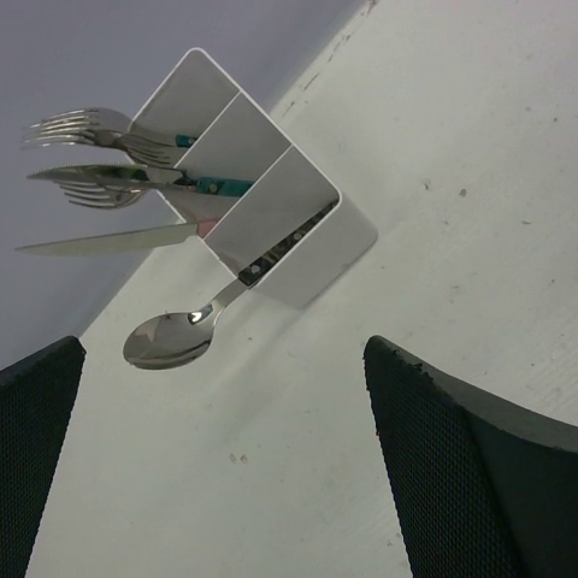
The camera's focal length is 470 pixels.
how far is the spoon in front of gripper along the direction its pointing
Answer in a sentence. The approach-axis offset between the TCP and the spoon is 3.5 inches.
Would the knife at (x=154, y=237) remain out ahead of the end effector after it moves 3 inches forward? Yes or no? yes
In this picture, how far from the camera is the white compartmented holder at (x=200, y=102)? Answer in a sentence. The depth at the white compartmented holder is 14.2 inches.
L/R offset to the knife at (x=154, y=237) from the tips? Answer in a sentence. With respect to the gripper tips, the lateral displacement of the knife at (x=154, y=237) is 2.1 inches to the left.
